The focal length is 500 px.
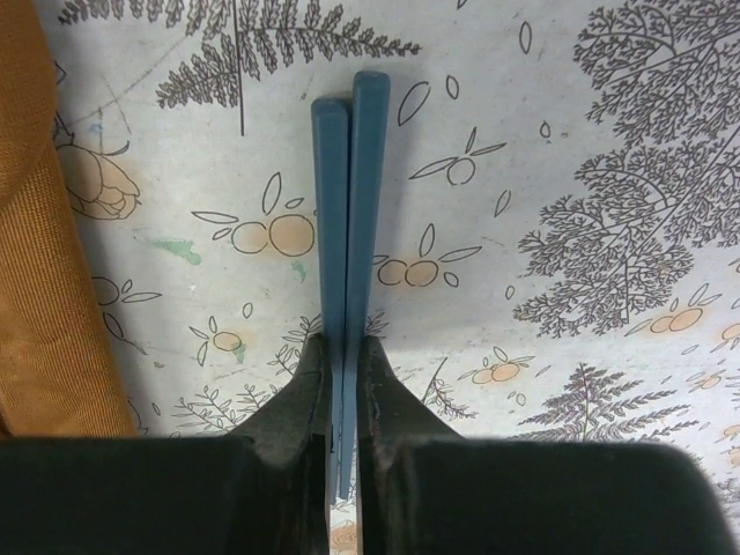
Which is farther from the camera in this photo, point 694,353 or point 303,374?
point 694,353

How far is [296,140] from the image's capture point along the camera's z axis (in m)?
0.102

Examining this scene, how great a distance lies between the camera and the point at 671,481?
0.107ft

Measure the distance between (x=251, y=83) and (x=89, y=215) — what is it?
48mm

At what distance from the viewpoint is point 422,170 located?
112mm

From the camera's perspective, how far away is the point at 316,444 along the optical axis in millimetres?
71

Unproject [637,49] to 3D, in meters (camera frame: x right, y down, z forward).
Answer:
(0.052, -0.045, 0.100)

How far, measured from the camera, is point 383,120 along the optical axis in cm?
9.6

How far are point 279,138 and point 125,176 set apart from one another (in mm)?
33

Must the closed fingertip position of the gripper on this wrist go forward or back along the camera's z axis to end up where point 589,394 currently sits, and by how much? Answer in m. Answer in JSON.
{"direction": "forward", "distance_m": 0.044}

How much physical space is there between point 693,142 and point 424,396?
0.359 feet

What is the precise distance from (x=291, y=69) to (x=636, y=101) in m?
0.072

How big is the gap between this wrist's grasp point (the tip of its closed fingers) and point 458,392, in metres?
0.053

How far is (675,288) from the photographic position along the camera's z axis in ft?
0.506

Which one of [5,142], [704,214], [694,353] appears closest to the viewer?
[5,142]

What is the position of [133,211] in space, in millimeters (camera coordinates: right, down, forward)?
(-52, -15, 108)

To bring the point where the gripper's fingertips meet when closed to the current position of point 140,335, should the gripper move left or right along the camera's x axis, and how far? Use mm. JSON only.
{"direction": "left", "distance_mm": 56}

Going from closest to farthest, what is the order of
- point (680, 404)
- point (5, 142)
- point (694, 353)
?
1. point (5, 142)
2. point (694, 353)
3. point (680, 404)

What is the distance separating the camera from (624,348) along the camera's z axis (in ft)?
0.570

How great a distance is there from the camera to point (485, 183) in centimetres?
11.7

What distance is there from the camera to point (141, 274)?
0.121m

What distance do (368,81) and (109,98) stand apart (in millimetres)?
48

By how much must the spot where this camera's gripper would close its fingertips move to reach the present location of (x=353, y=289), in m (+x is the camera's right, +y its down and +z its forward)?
(0.003, -0.017, -0.025)

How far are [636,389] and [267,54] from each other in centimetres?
18.0

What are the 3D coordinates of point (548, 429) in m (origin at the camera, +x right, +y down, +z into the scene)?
(0.074, 0.063, 0.209)

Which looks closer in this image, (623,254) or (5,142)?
(5,142)
